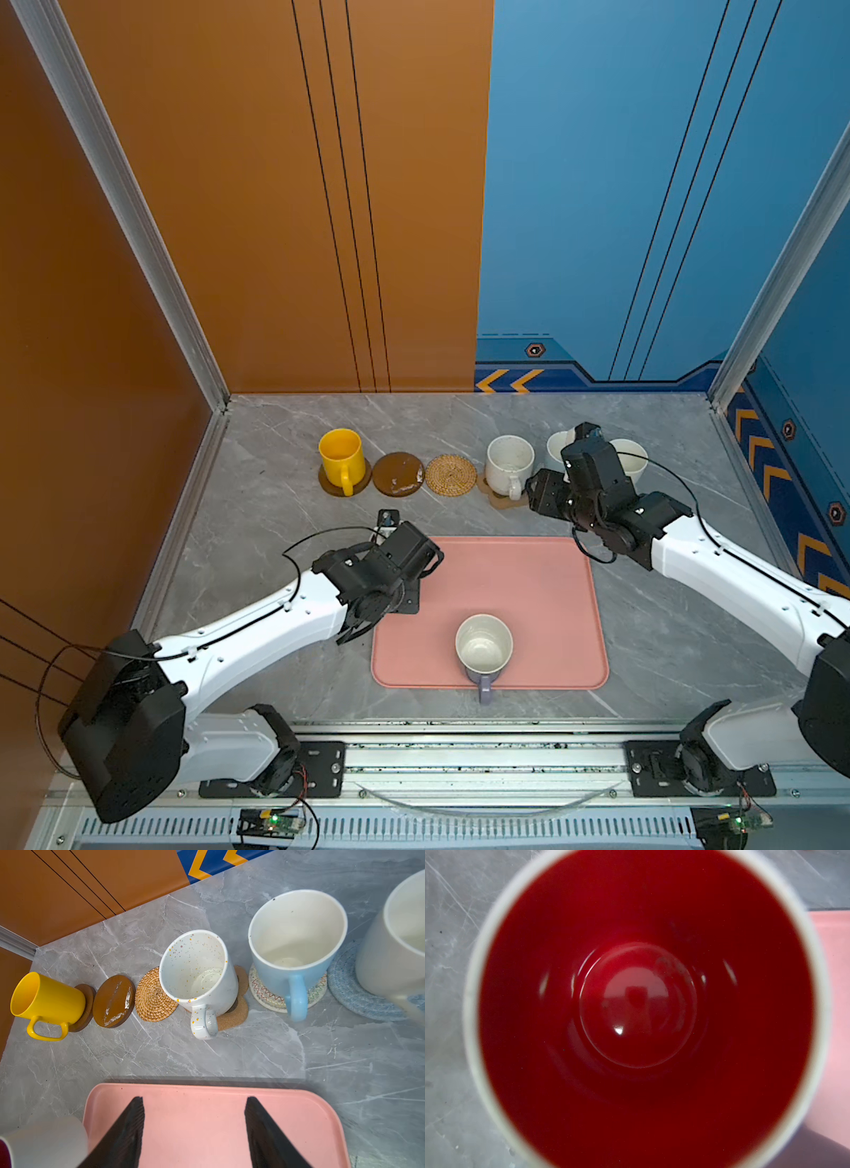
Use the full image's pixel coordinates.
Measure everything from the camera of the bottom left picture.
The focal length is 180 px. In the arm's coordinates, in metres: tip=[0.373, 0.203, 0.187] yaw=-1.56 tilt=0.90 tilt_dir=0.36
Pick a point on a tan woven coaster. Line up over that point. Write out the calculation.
Tan woven coaster: at (152, 999)
Spot straight below the gripper: (245, 1086)
Offset right in the image ≈ -0.160 m
Offset up in the image ≈ 0.144 m
Image right, in the arm's axes = (cos(yaw), sin(yaw)) = (cos(-1.56), sin(-1.56)) = (0.011, -1.000)
Image up, in the arm's axes = (-sin(yaw), cos(yaw)) = (1.000, 0.011)
Move = offset right * image right + offset up * image up = -0.160 * (0.011, -1.000) + 0.144 * (1.000, 0.011) = (0.142, 0.162) m
Target = tip + move = (0.373, 0.203) + (0.142, 0.162) = (0.515, 0.365) m
Length of the move = sqrt(0.142^2 + 0.162^2) = 0.215 m
Lined up before the move (within 0.02 m)? 0.215 >= 0.02, so no
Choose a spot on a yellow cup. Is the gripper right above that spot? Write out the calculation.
Yellow cup: at (44, 1001)
Spot straight below the gripper: (245, 1086)
Offset right in the image ≈ -0.327 m
Offset up in the image ≈ 0.133 m
Image right, in the arm's axes = (cos(yaw), sin(yaw)) = (cos(-1.56), sin(-1.56)) = (0.011, -1.000)
Image up, in the arm's axes = (-sin(yaw), cos(yaw)) = (1.000, 0.011)
Move = offset right * image right + offset up * image up = -0.327 * (0.011, -1.000) + 0.133 * (1.000, 0.011) = (0.129, 0.328) m
Target = tip + move = (0.373, 0.203) + (0.129, 0.328) = (0.502, 0.531) m
Length of the move = sqrt(0.129^2 + 0.328^2) = 0.352 m
Lined up (within 0.02 m)? 0.352 >= 0.02, so no
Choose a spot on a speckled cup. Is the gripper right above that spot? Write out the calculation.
Speckled cup: at (196, 971)
Spot straight below the gripper: (245, 1086)
Offset right in the image ≈ -0.058 m
Offset up in the image ≈ 0.165 m
Image right, in the arm's axes = (cos(yaw), sin(yaw)) = (cos(-1.56), sin(-1.56)) = (0.011, -1.000)
Image up, in the arm's axes = (-sin(yaw), cos(yaw)) = (1.000, 0.011)
Move = offset right * image right + offset up * image up = -0.058 * (0.011, -1.000) + 0.165 * (1.000, 0.011) = (0.164, 0.060) m
Target = tip + move = (0.373, 0.203) + (0.164, 0.060) = (0.537, 0.263) m
Length of the move = sqrt(0.164^2 + 0.060^2) = 0.175 m
Lined up (within 0.02 m)? 0.175 >= 0.02, so no
